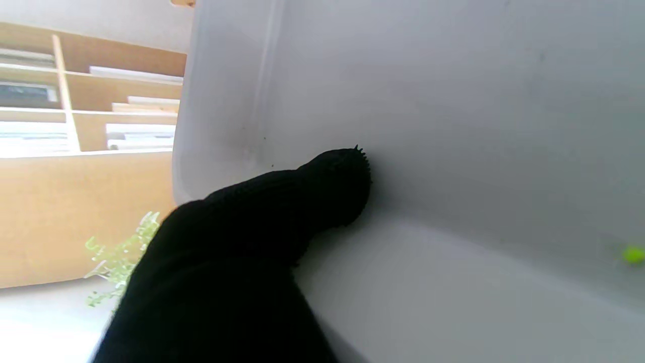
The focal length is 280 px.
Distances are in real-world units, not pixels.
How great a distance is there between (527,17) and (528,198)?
0.05 metres

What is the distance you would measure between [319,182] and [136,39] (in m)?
0.29

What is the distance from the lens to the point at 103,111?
0.893 ft

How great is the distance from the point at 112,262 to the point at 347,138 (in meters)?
0.37

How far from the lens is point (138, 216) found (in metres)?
0.34

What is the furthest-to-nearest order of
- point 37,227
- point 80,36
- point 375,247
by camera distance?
point 37,227 > point 80,36 > point 375,247

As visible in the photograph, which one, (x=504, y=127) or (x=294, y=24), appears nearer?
(x=504, y=127)

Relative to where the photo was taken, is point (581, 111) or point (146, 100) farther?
point (146, 100)

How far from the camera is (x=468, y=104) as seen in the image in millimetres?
79

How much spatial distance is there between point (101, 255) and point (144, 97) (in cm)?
19.8

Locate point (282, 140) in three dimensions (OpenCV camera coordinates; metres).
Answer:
(-0.018, -0.025, 0.151)

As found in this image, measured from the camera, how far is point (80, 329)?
357 mm

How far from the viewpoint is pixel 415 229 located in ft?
0.28

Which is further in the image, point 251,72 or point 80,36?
point 80,36

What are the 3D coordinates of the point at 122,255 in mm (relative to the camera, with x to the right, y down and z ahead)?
(-244, 88, 346)

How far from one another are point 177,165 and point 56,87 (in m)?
0.19

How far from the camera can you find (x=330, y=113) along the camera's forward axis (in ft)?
0.41

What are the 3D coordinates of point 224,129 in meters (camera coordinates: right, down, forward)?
(-0.056, -0.034, 0.169)

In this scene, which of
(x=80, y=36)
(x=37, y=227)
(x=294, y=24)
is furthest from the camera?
(x=37, y=227)

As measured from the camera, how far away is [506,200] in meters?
0.07

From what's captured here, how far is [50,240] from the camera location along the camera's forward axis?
289 millimetres

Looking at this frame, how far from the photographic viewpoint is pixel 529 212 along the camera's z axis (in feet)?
0.22

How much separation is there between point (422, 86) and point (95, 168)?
0.33 m
